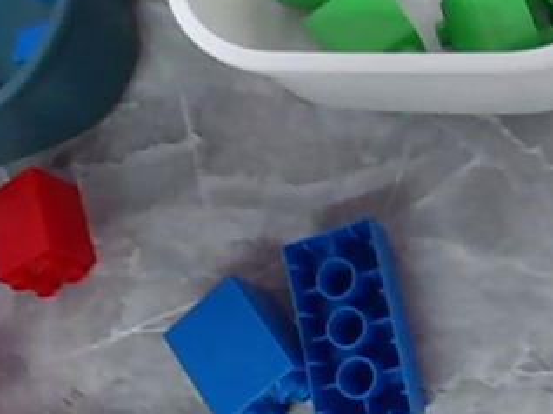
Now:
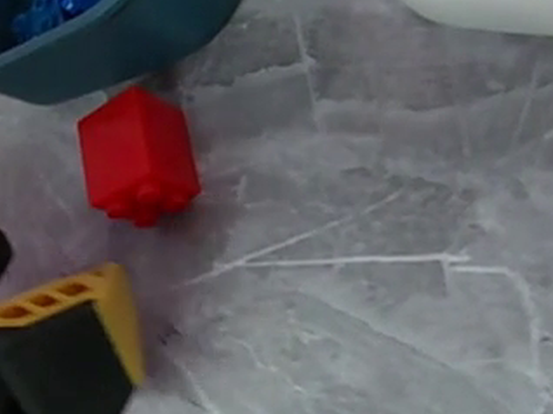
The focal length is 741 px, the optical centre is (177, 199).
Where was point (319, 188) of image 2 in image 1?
[206, 259]
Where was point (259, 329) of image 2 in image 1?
[157, 390]
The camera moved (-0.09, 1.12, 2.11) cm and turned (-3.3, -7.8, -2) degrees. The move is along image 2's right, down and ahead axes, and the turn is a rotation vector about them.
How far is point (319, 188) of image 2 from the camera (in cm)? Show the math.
Match in image 1: (206, 259)
Lens distortion: small
Without the rotation = (206, 259) rotated by (3.3, 7.8, 2) degrees = (307, 219)
Parallax in y = 219 − 188 = 31 px
Pixels from centre = 219 − 199 = 20 px
Depth = (focal length × move down − pixels from centre × move ahead) ÷ parallax = (741 × 1.12 − 20 × 2.11) ÷ 31 = (829.92 − 42.2) ÷ 31 = 787.72 ÷ 31 = 25.4 cm
